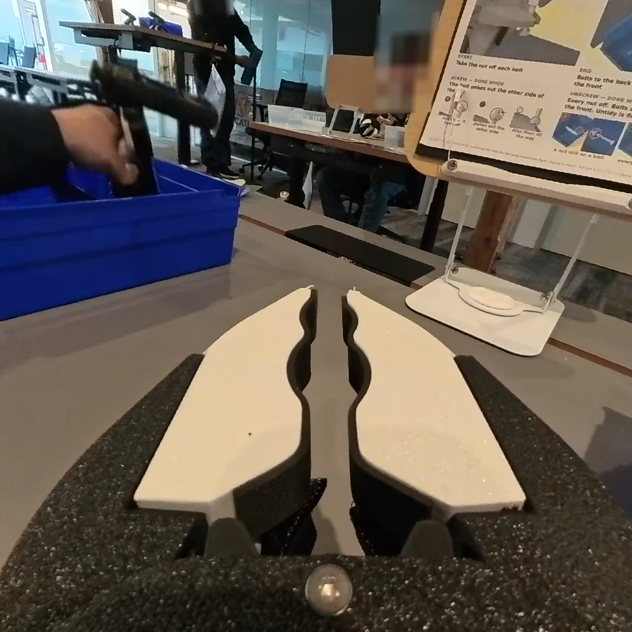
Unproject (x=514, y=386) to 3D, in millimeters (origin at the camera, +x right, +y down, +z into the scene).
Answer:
(193, 70, 363)

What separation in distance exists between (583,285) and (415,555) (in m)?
3.34

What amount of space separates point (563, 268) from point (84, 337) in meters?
3.50

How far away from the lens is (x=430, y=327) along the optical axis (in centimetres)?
45.2

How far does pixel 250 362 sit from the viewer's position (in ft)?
0.30

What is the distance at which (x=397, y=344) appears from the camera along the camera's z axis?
9.7cm

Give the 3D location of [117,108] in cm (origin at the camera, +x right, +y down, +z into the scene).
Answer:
(-21.7, -22.7, 44.0)

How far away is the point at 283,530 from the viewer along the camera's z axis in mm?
217

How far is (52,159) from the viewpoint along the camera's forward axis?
0.39 meters

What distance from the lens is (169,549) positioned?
0.184ft

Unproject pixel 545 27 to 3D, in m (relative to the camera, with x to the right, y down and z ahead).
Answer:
(0.252, -0.312, 0.418)

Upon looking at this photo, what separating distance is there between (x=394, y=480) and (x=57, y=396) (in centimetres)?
30.1

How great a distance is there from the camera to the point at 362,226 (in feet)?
7.63

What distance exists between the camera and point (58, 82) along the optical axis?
373.0 centimetres

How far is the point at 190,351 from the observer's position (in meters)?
0.35
